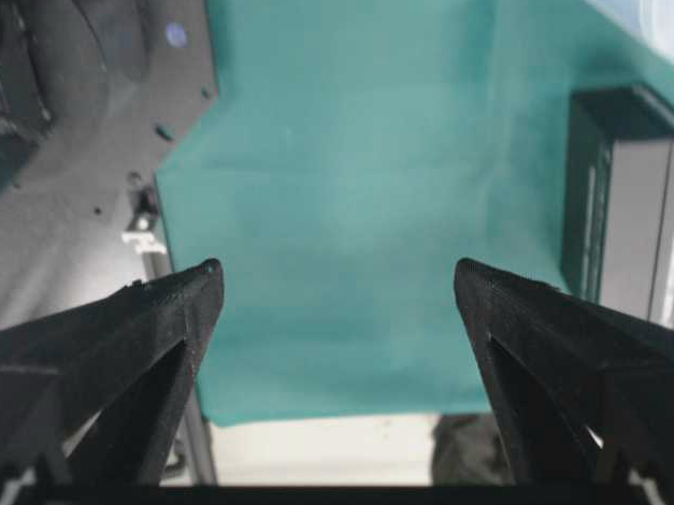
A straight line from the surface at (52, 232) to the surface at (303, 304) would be 19 centimeters long.
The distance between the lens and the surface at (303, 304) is 52 centimeters.
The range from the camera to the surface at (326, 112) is 44 centimeters.
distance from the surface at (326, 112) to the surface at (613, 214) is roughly 18 centimeters
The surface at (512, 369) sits 14 centimeters from the camera.
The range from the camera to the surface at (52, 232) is 49 centimeters.
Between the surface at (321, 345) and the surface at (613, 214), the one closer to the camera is the surface at (613, 214).
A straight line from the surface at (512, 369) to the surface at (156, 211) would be 38 centimeters long.
